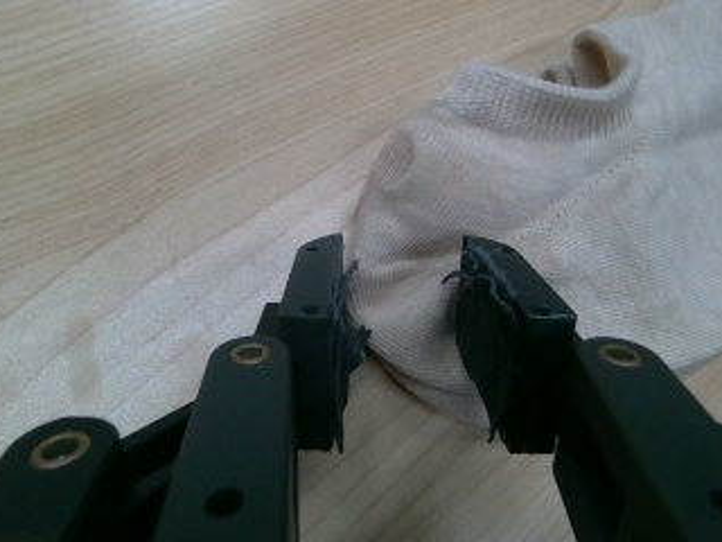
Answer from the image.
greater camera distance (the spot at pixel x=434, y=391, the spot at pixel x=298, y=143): The spot at pixel x=298, y=143
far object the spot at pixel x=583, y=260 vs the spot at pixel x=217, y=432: The spot at pixel x=583, y=260
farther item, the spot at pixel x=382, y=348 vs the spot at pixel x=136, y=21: The spot at pixel x=136, y=21
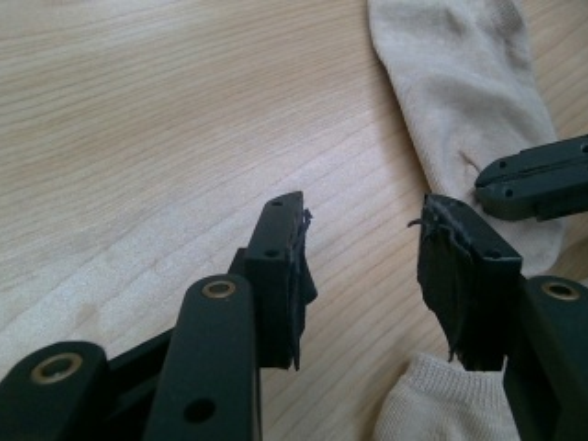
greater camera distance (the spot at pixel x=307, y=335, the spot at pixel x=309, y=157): The spot at pixel x=309, y=157
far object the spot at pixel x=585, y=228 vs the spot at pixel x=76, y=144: The spot at pixel x=585, y=228
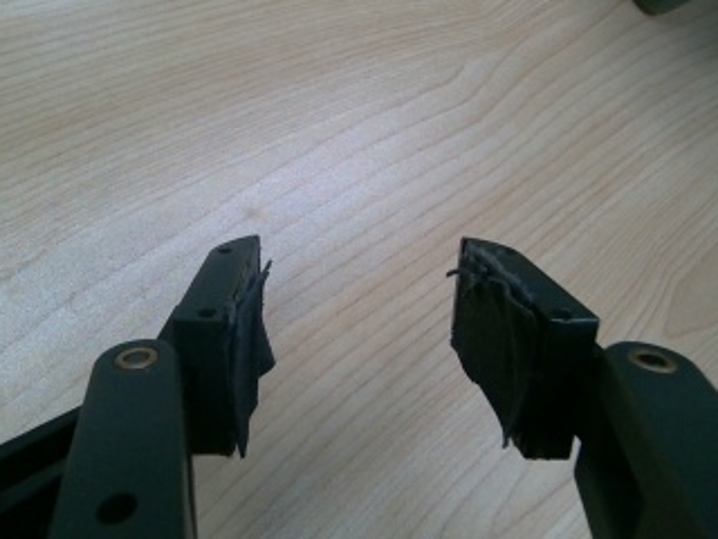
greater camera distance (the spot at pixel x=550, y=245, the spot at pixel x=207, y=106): The spot at pixel x=550, y=245
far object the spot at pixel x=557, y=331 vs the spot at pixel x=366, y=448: The spot at pixel x=366, y=448
